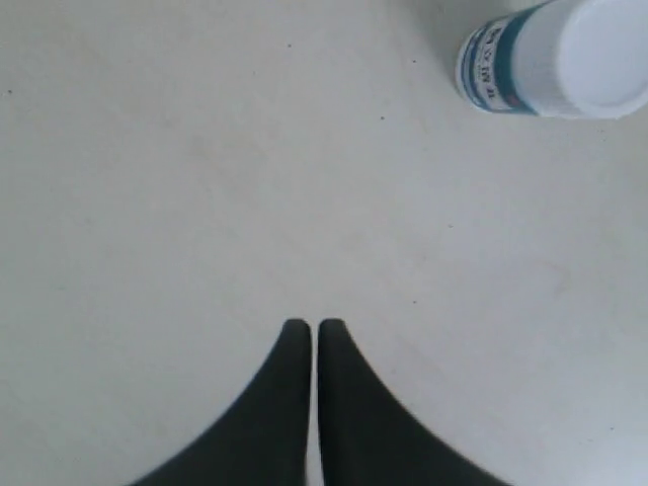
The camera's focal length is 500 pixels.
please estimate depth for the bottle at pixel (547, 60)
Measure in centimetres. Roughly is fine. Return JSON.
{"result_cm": 14}
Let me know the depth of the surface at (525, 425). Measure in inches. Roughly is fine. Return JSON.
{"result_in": 10}
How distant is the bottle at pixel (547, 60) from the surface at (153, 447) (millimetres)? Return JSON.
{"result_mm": 224}
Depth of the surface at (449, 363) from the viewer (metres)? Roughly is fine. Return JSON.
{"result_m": 0.24}
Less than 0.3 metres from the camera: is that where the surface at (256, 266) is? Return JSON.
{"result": true}
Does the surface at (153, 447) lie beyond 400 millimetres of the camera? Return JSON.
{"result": false}
